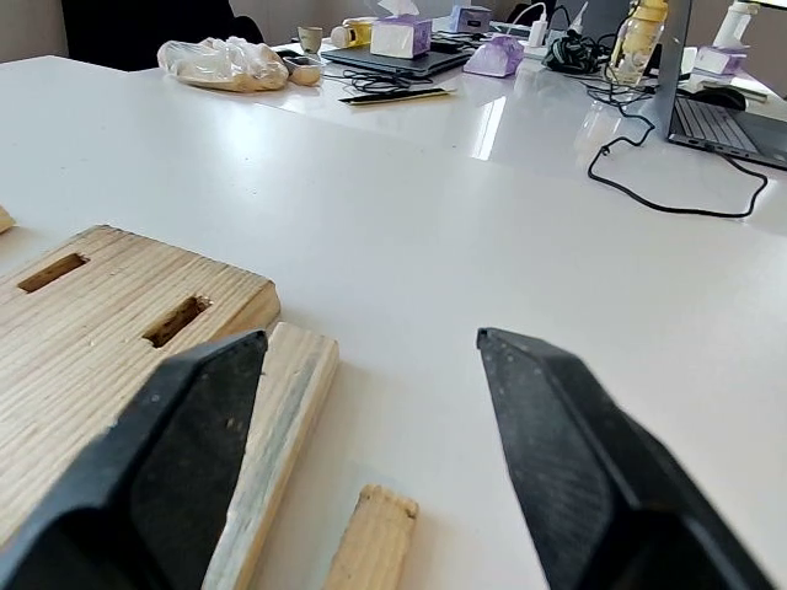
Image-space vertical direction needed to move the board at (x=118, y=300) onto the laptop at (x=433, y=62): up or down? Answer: up
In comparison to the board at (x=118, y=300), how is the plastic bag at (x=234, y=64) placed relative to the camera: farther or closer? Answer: farther
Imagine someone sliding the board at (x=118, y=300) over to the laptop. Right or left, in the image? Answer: right
